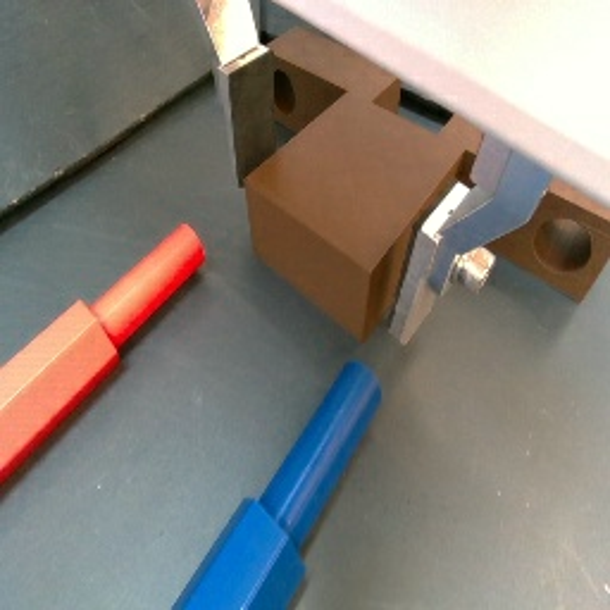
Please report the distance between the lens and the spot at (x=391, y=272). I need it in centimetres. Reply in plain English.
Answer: From where the picture was taken, the spot at (x=391, y=272) is about 13.8 centimetres away.
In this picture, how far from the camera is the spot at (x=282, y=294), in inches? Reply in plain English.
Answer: The range from the camera to the spot at (x=282, y=294) is 6.2 inches.
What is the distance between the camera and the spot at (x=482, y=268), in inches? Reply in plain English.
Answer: In this image, the depth of the spot at (x=482, y=268) is roughly 4.7 inches.
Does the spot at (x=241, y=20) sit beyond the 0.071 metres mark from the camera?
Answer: Yes
